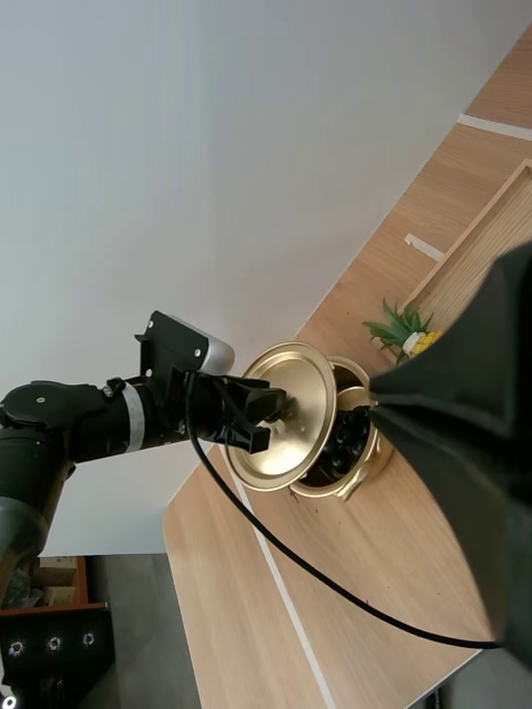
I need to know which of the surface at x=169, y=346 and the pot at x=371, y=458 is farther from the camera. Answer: pot at x=371, y=458
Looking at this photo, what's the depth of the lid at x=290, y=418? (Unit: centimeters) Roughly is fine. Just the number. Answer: 47
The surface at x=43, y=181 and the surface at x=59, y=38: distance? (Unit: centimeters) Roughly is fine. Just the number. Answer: 13
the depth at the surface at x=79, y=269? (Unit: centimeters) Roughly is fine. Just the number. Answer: 50
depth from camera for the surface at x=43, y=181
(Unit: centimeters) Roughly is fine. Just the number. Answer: 43
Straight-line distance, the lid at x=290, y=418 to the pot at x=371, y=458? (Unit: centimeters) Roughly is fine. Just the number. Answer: 9
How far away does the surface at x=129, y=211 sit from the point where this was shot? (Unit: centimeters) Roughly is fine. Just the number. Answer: 48
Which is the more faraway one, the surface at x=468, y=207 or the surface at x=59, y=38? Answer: surface at x=468, y=207
